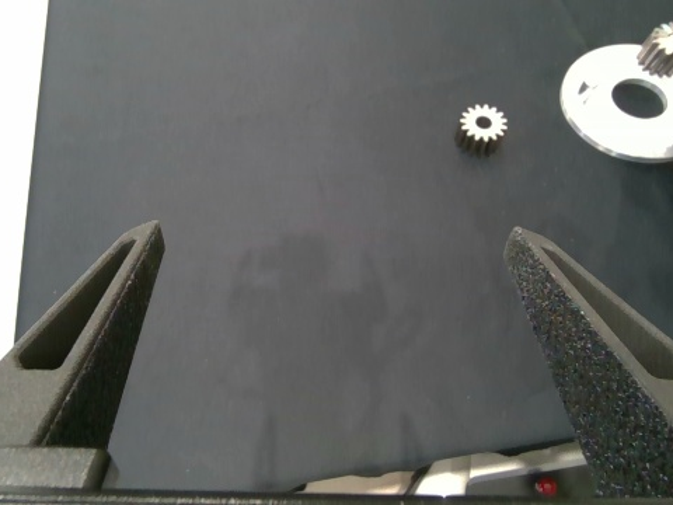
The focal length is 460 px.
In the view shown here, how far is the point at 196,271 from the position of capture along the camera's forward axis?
40.5 centimetres

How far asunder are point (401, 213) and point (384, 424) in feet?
0.606

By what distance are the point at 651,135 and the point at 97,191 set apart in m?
0.537

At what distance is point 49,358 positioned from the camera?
8.0 centimetres

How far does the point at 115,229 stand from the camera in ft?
1.379

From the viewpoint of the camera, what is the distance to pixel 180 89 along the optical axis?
487mm

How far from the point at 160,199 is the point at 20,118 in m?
0.209

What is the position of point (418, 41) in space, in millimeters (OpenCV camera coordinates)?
(90, -234, 511)

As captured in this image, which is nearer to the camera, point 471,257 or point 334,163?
point 471,257

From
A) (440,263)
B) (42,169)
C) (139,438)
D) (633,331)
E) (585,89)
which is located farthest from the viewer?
(585,89)

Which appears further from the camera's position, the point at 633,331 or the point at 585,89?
the point at 585,89

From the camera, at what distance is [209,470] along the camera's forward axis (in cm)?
34.2

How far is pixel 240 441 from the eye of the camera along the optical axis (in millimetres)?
350

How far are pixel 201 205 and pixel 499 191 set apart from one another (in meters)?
0.282

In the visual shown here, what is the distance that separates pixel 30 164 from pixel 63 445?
488 mm

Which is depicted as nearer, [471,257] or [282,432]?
[282,432]

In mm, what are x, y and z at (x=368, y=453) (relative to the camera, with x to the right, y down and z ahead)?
(23, 153, 349)

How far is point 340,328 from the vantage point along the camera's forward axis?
0.386m

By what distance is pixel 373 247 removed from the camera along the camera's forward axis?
16.32 inches

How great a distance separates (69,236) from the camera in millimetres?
416

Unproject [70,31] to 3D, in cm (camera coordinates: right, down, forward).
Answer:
(-32.3, -26.9, 52.3)

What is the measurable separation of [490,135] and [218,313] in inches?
11.59

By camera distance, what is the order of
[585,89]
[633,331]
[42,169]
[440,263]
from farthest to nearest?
[585,89] → [42,169] → [440,263] → [633,331]
